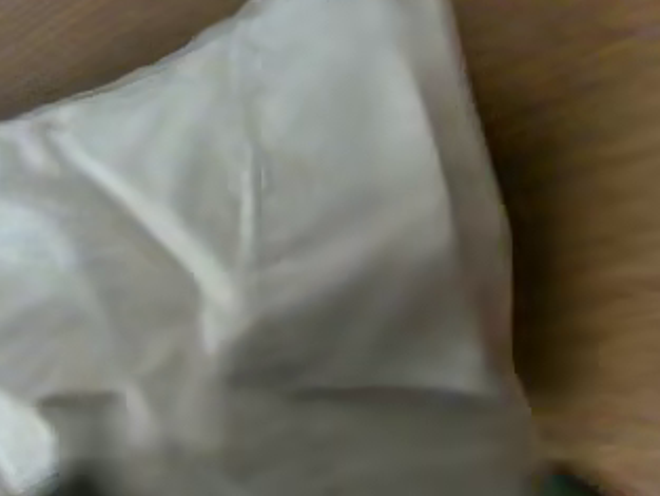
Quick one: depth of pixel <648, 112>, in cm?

11.5 cm

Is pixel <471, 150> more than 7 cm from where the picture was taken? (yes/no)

Yes

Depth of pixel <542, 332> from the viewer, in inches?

5.0 in

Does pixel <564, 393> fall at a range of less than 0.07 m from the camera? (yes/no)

No

